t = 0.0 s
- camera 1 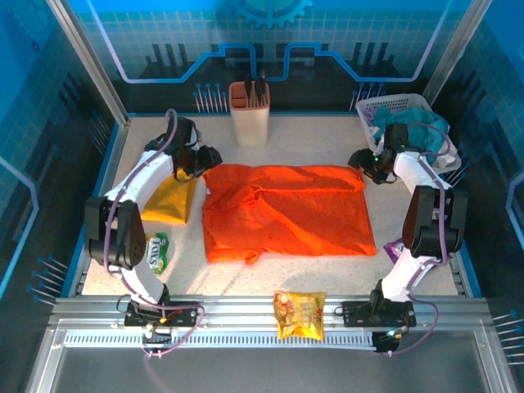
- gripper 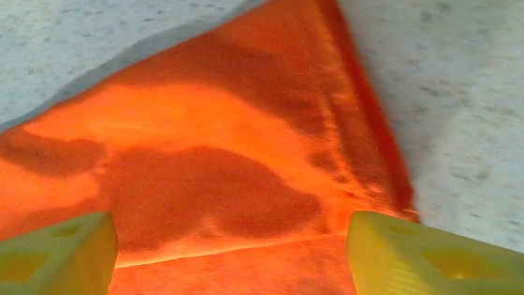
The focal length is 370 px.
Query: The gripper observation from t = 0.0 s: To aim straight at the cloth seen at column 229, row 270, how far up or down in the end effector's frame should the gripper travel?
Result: 0.098 meters down.
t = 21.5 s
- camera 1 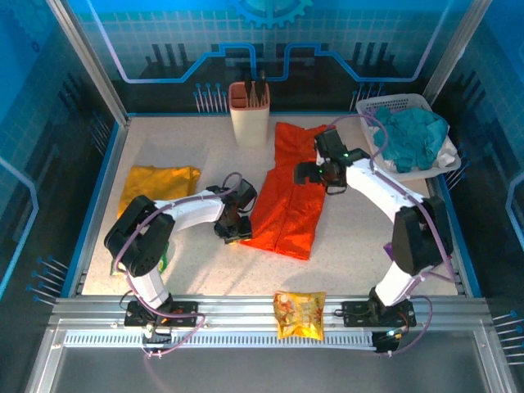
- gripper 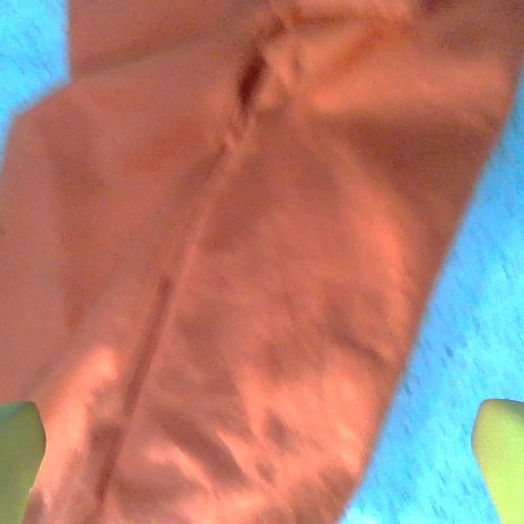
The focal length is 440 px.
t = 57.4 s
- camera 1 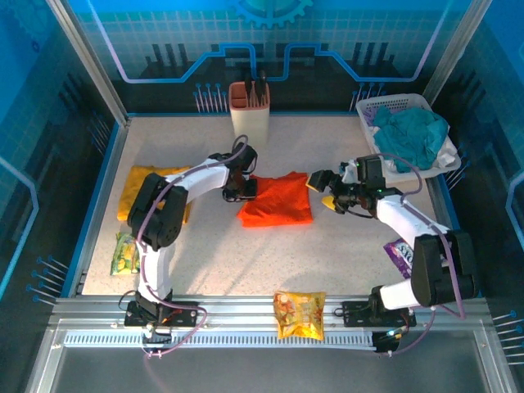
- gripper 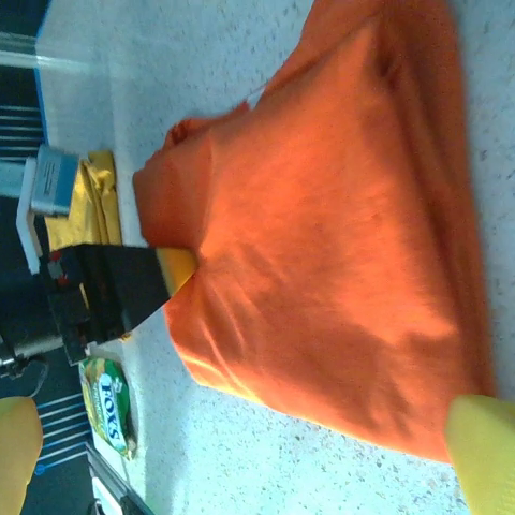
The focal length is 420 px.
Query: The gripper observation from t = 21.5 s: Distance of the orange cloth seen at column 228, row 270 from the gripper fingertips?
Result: 0.117 meters.
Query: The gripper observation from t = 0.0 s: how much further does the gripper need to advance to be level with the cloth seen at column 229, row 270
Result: 0.065 meters.
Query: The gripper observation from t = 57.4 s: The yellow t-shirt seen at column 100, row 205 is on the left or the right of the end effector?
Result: Left.
